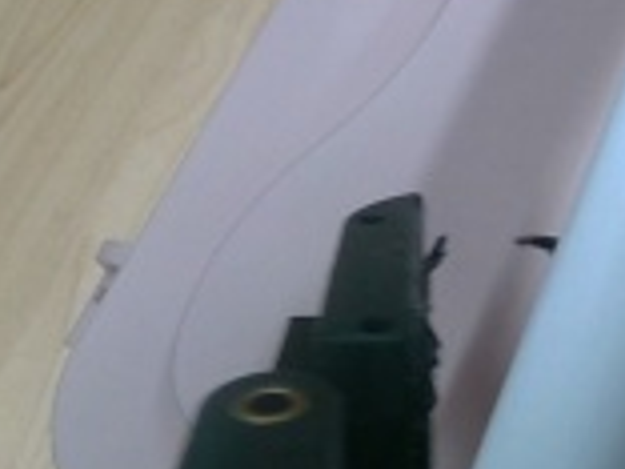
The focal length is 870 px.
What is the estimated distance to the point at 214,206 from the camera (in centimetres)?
17.2

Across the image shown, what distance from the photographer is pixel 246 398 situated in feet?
0.266

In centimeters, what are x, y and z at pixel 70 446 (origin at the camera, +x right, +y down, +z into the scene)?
(-4.1, 3.7, 15.7)

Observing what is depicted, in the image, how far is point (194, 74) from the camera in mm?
336

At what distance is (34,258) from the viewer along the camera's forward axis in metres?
0.319

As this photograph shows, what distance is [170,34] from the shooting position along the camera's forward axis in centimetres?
34.5

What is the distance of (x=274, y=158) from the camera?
0.175m

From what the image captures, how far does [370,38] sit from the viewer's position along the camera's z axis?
0.603ft

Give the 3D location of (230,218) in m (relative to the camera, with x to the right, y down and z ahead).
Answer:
(-0.015, -0.003, 0.171)

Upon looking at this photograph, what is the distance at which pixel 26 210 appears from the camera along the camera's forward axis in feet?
1.075

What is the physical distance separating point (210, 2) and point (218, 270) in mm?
204

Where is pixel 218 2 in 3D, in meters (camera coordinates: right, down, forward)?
(-0.034, -0.088, 0.346)

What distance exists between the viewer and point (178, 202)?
0.173 meters
